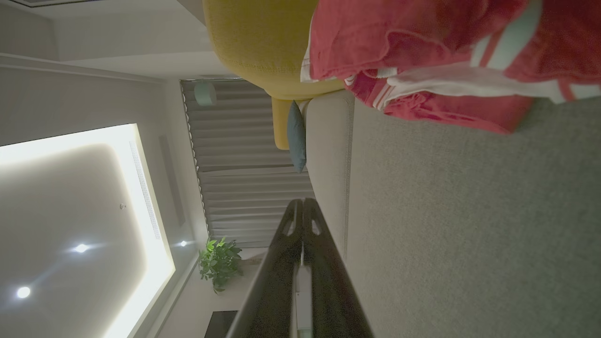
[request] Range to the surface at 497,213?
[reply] About 0.13 metres
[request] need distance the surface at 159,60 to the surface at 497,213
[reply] About 2.42 metres
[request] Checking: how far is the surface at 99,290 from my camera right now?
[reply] About 2.29 metres
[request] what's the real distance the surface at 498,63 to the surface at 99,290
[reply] About 3.27 metres
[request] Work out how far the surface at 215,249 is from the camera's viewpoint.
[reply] About 3.62 metres
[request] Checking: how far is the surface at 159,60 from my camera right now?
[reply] About 1.87 metres
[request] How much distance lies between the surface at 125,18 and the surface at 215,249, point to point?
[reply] About 3.00 metres
